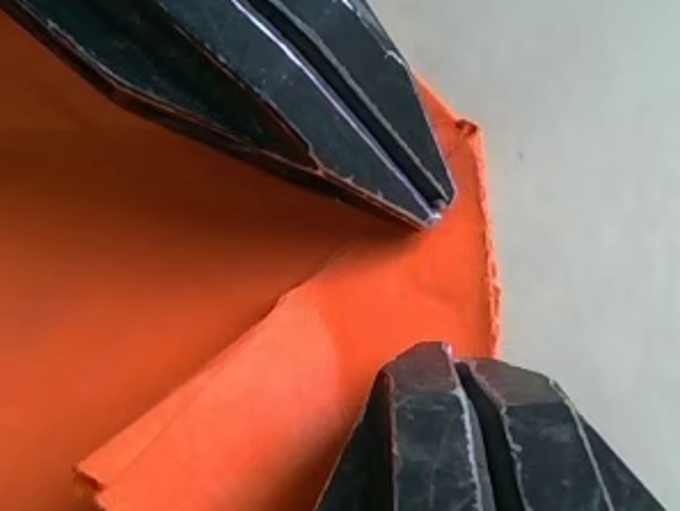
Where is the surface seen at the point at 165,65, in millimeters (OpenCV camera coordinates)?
(-19, -21, 101)

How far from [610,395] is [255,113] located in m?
0.052

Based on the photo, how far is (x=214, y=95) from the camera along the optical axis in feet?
0.331

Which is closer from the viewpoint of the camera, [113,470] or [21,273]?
[113,470]

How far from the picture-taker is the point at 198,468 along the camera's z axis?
0.095 m

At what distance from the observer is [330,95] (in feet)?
0.336

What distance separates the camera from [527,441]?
73 mm

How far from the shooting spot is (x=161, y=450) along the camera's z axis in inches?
3.76

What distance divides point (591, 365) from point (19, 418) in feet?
0.218

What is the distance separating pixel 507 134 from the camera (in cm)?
12.4

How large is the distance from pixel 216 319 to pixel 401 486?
0.047 meters

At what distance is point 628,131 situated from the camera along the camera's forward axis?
12.2 centimetres

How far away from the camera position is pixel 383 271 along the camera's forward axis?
0.115 metres

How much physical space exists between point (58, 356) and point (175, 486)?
2.5 cm

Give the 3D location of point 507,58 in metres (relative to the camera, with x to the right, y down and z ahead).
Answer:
(0.025, -0.029, 0.131)

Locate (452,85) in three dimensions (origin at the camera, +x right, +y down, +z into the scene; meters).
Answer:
(0.016, -0.024, 0.129)

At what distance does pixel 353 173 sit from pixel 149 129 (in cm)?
3.5

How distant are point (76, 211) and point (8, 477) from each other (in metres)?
0.036

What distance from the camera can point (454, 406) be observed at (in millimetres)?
79
